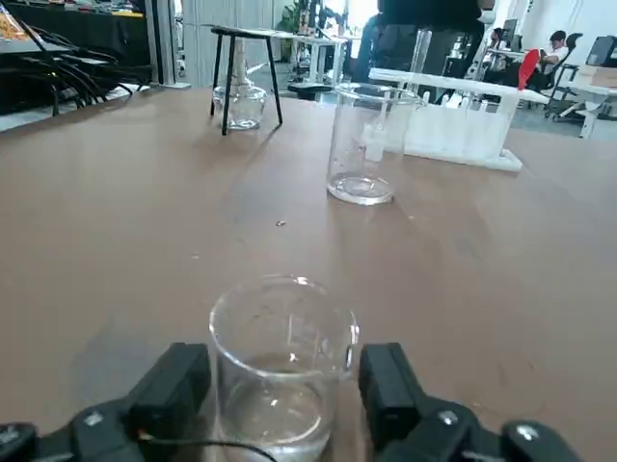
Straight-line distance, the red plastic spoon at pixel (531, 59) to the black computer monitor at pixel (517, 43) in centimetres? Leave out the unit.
575.1
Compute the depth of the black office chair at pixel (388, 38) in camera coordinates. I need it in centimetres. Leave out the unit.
142.4
